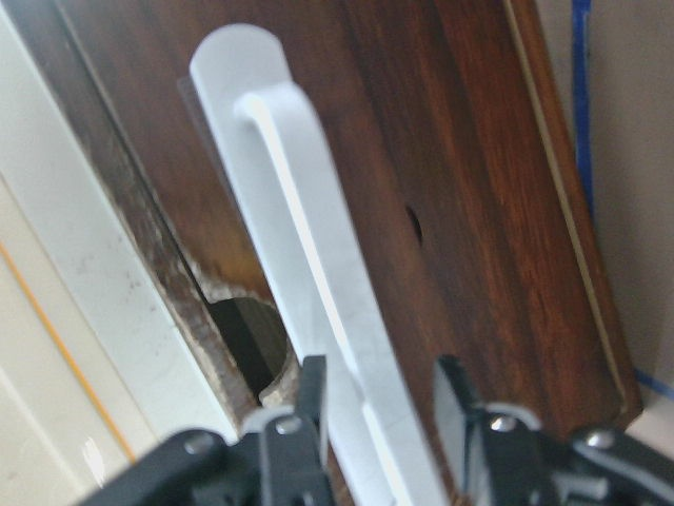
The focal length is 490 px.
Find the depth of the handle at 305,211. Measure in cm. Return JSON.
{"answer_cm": 15.6}
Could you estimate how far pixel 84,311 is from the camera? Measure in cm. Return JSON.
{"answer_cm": 18.0}
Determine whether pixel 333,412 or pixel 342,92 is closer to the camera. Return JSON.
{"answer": "pixel 333,412"}
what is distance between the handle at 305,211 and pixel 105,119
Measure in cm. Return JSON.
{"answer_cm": 8.0}
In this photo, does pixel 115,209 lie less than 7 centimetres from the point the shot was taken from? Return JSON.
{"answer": false}
